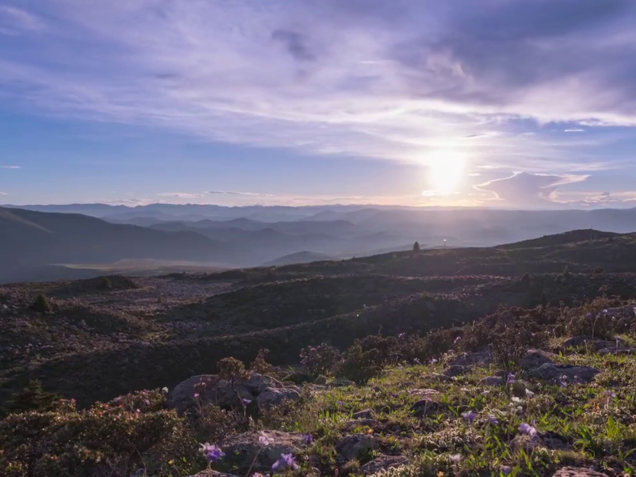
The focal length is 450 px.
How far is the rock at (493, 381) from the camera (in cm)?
651.6
